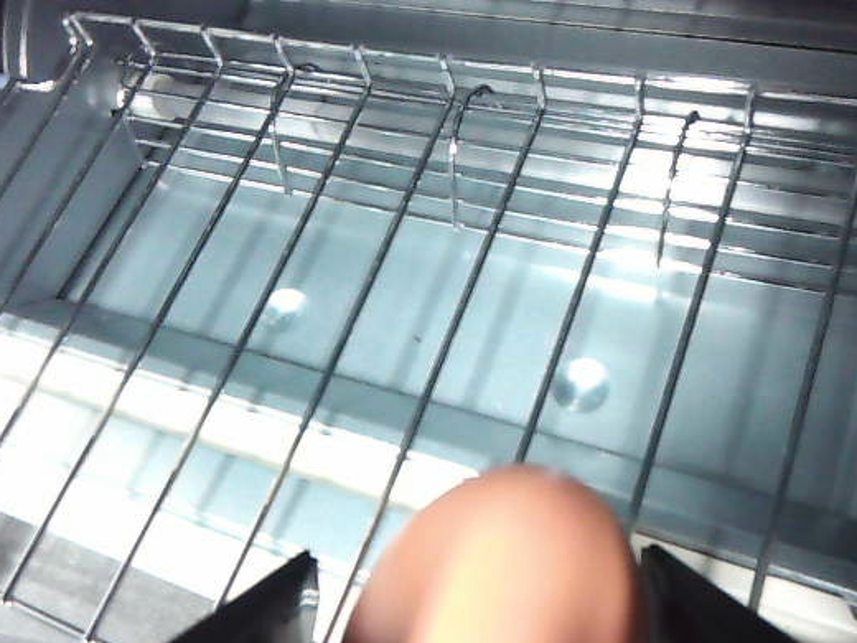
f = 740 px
sideways and vertical correction to aim the gripper at the rack at (460, 314)? Answer in centimeters. Answer: left: 0.6 and up: 1.5
Measure how far the egg at (491, 633) is from the gripper's fingertips. Answer in centimeters. Just the number. Answer: 2.1
From this vantage point, how far off is the rack at (460, 314)? Answer in centimeters. Just the number. Answer: 21.9
